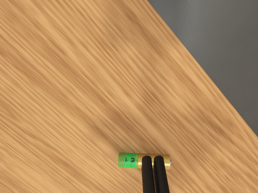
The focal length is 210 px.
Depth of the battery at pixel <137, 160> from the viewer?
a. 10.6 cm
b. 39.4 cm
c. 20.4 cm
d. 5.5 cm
c. 20.4 cm

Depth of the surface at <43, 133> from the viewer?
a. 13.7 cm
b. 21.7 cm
b. 21.7 cm

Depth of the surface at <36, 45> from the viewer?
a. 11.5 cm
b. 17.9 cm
b. 17.9 cm

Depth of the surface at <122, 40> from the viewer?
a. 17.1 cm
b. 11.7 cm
a. 17.1 cm

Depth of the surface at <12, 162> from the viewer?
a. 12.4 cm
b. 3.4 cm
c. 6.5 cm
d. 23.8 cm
d. 23.8 cm

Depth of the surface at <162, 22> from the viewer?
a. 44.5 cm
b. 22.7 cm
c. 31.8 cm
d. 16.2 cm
d. 16.2 cm

